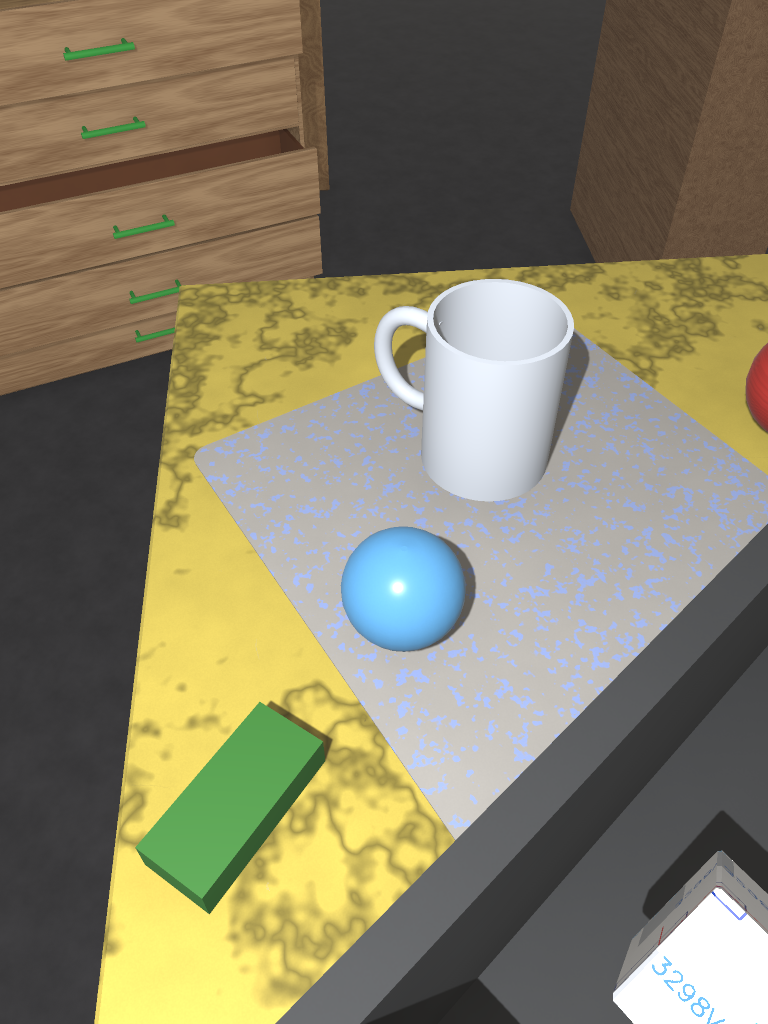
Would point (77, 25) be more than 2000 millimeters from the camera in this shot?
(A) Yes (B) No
B
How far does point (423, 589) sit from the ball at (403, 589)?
9 millimeters
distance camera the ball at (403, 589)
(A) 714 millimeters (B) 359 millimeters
B
